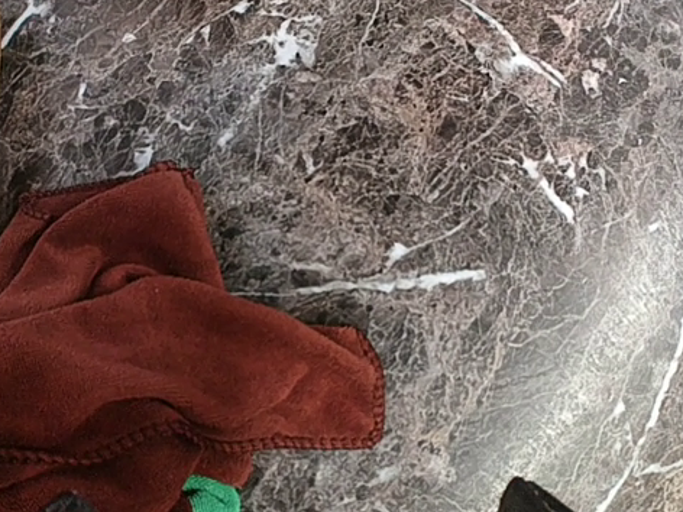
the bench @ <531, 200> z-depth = 224 millimetres
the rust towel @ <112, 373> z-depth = 142 millimetres
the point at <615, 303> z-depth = 221 millimetres
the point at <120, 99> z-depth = 219 millimetres
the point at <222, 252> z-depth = 213 millimetres
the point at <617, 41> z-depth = 239 millimetres
